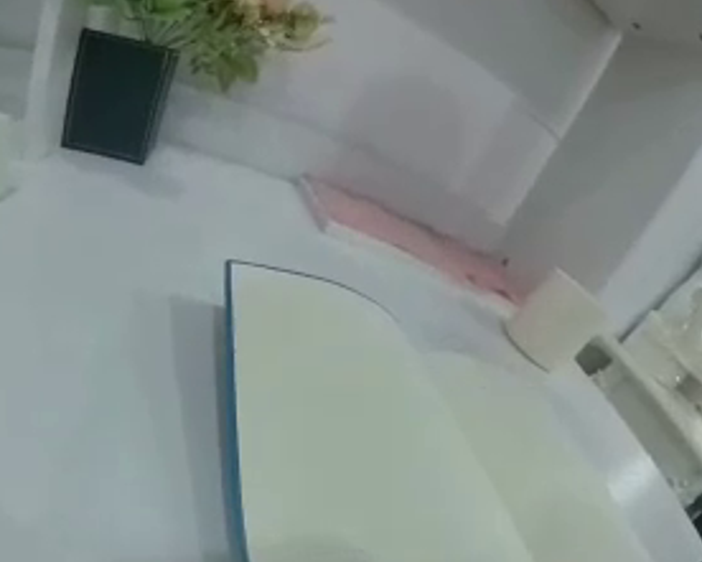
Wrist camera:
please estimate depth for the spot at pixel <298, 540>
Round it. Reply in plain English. Roughly 11 centimetres.
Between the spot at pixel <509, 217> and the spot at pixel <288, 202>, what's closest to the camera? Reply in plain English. It looks like the spot at pixel <288, 202> is nearer.
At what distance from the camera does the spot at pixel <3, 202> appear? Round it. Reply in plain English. 20 centimetres, roughly.
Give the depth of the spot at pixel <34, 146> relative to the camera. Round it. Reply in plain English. That's 28 centimetres.
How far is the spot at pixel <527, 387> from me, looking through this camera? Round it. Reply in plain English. The depth is 34 centimetres.
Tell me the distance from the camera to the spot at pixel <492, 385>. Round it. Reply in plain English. It's 29 centimetres away.
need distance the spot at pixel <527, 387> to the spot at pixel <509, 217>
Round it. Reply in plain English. Approximately 48 centimetres.
